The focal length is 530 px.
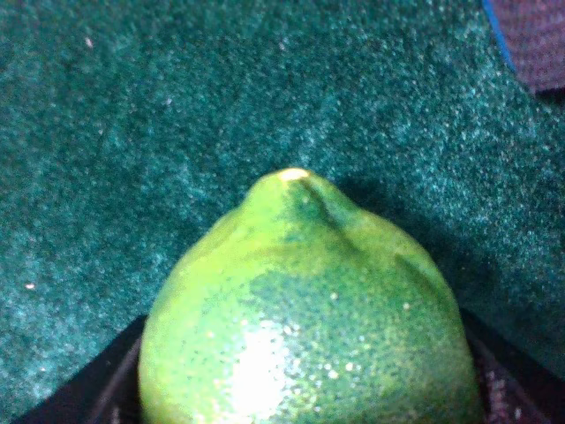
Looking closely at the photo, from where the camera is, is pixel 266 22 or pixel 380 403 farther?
pixel 266 22

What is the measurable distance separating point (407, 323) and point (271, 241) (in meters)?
0.024

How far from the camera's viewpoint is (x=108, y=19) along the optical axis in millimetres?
122

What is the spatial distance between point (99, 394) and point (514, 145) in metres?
0.101

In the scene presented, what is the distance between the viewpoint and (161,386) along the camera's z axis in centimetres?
8.3

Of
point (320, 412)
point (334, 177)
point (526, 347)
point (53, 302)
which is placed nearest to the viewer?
point (320, 412)

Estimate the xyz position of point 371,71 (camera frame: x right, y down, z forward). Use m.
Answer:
(0.020, -0.032, 0.120)

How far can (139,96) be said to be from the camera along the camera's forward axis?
0.128 m

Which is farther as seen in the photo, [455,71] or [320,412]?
[455,71]

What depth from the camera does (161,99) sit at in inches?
5.01

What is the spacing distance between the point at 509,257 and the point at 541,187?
0.062 ft

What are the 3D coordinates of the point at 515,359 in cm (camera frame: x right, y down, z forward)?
(4.5, 2.8, 10.3)

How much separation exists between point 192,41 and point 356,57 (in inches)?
1.47

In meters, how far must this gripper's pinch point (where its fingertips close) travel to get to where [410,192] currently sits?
0.046

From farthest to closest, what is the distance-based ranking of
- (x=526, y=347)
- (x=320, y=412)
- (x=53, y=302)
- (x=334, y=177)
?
(x=53, y=302) → (x=334, y=177) → (x=526, y=347) → (x=320, y=412)

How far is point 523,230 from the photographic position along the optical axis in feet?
0.428

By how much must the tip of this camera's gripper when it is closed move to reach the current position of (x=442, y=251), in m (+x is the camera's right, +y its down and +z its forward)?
(0.036, -0.022, 0.015)

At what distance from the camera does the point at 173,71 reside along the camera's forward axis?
0.409ft

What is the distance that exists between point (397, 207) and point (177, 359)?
7.1cm

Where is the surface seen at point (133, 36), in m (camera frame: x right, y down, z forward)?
(-0.034, -0.041, 0.123)

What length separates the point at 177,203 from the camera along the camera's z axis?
0.138m

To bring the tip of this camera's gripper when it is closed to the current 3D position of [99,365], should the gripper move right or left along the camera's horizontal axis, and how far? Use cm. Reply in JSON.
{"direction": "left", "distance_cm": 3.7}

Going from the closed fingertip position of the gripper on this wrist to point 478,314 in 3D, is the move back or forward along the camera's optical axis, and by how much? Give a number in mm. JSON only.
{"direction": "forward", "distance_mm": 21}

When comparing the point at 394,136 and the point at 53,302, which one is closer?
the point at 394,136

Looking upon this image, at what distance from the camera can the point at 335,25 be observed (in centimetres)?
11.7

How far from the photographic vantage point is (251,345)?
78 mm

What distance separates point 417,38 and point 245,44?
0.123ft
